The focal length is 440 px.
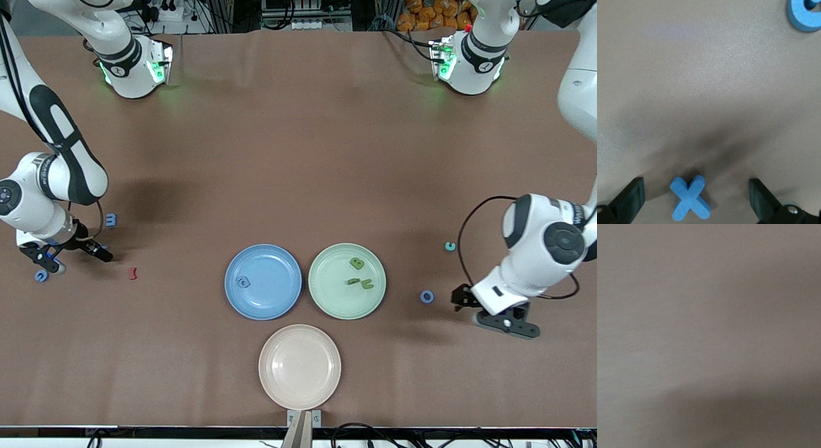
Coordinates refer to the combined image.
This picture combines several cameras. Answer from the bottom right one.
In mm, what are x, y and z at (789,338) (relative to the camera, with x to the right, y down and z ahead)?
(43, 1, 232)

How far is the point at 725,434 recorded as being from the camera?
236 millimetres

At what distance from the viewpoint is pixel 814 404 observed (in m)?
0.232

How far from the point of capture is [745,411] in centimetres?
23.5

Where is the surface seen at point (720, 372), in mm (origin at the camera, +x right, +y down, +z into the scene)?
(6, 19, 235)

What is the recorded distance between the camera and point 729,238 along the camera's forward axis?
234 millimetres

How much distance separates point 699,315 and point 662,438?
6.7cm

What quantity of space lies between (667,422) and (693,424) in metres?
0.014

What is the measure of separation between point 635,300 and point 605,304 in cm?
1.6

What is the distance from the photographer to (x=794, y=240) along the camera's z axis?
232mm

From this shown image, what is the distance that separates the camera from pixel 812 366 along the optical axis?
0.232 meters

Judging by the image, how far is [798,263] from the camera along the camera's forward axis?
0.231 meters

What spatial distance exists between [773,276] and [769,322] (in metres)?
0.024

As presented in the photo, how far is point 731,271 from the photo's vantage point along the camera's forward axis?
9.23 inches

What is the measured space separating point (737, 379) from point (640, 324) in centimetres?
5.9

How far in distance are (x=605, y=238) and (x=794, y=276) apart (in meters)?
0.104

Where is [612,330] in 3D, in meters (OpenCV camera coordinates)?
(-0.051, -0.003, 0.240)

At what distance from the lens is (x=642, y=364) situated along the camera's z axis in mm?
239
